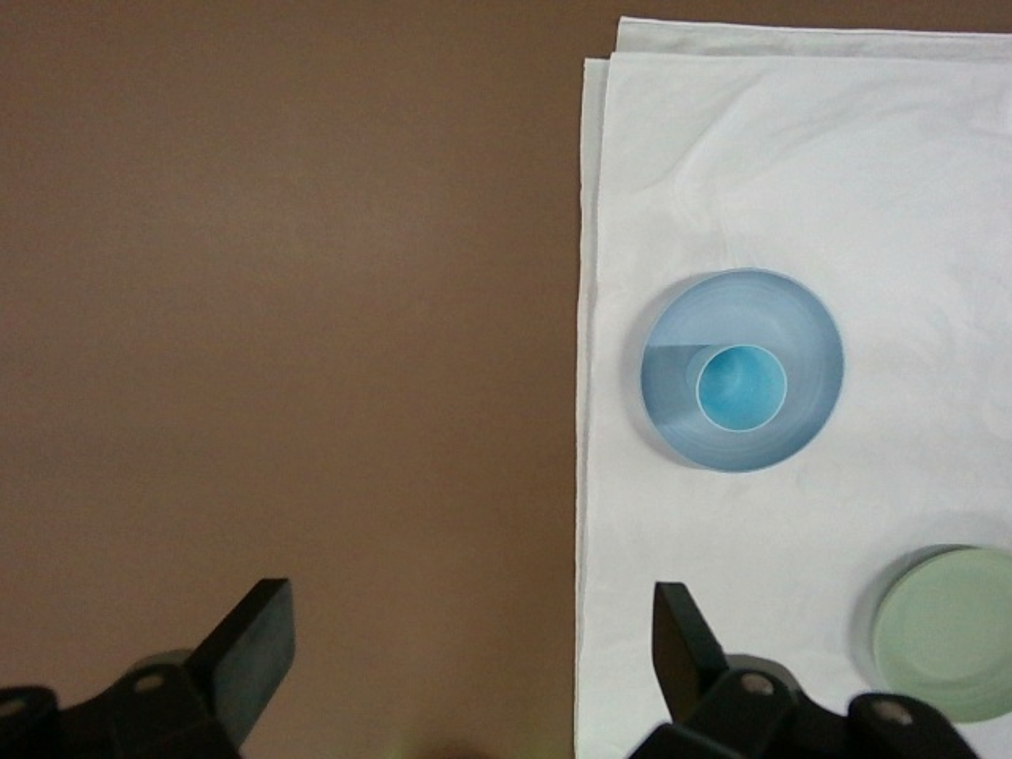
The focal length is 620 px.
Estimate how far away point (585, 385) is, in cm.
60.9
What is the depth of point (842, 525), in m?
0.63
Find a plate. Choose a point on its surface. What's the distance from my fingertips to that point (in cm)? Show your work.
Where the fingertips would meet: pixel (472, 618), depth ≈ 16.4 cm
Plate: pixel (799, 340), depth ≈ 59.8 cm
Forward = object depth − fingertip depth = 59.8 − 16.4 = 43.4 cm
Right of the fingertips ≈ 29.3 cm
Down from the fingertips ≈ -10.7 cm
Total distance = √(forward² + right² + down²) = √(43.4² + 29.3² + (-10.7)²) = 53.4 cm
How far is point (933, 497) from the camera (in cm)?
62.4
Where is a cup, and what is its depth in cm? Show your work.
Location: (742, 389)
Edge pixels: (696, 388), (786, 388)
Span in the image = 786 − 696 = 90 px
Physical span ≈ 8.8 cm
Depth = focal length × physical span ÷ span in the image = 620 × 8.8 ÷ 90 = 60.6 cm
